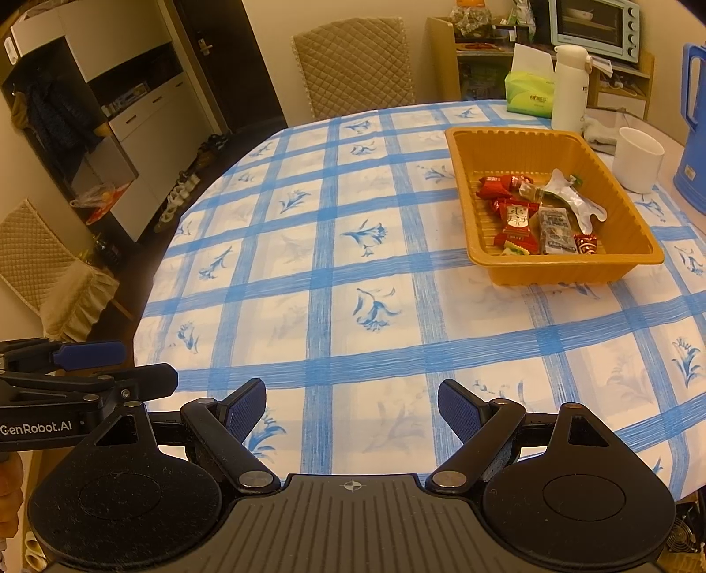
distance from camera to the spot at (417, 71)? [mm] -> 1186 mm
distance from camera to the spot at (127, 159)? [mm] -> 1733 mm
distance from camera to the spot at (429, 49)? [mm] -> 1092 mm
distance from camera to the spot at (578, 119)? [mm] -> 435 mm
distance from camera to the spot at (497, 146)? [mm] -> 408 mm
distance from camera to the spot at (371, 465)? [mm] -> 247 mm
